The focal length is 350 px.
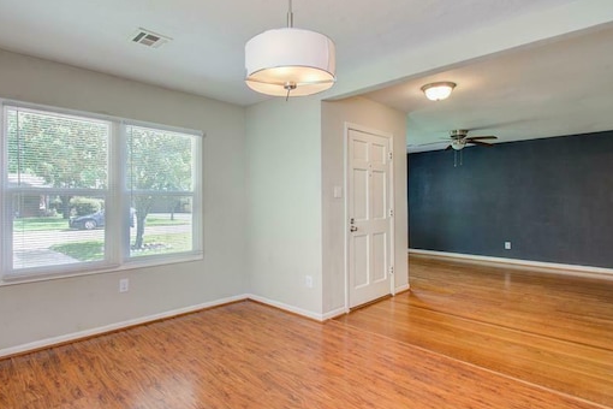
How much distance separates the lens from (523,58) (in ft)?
10.2

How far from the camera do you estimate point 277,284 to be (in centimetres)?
418

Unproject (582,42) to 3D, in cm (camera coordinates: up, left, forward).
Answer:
(124, -210, 286)

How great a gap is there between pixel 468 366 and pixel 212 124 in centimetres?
345

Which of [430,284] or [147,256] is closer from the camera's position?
[147,256]

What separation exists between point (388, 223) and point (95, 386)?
355 centimetres

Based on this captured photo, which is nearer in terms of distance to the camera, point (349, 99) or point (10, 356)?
point (10, 356)

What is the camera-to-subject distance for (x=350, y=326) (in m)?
3.60

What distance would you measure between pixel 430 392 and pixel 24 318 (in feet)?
10.4

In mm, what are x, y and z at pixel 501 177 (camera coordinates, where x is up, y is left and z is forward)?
(544, -3811, 7291)

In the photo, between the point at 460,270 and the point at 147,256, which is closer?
the point at 147,256

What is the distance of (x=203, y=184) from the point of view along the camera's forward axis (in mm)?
4053

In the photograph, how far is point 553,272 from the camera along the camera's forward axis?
650 cm

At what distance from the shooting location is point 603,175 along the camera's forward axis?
6355 mm

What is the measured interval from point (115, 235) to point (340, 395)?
8.13ft

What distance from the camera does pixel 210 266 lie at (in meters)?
4.15

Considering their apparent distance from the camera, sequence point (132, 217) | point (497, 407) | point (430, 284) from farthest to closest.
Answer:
point (430, 284) > point (132, 217) > point (497, 407)

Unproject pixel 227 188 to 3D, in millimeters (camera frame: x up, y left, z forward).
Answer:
(204, 989, 4326)

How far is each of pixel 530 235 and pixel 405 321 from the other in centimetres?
457

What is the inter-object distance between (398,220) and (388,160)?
32.4 inches

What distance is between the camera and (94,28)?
7.80 feet

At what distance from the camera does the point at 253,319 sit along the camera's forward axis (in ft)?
12.3

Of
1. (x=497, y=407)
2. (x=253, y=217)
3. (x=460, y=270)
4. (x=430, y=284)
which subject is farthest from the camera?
(x=460, y=270)
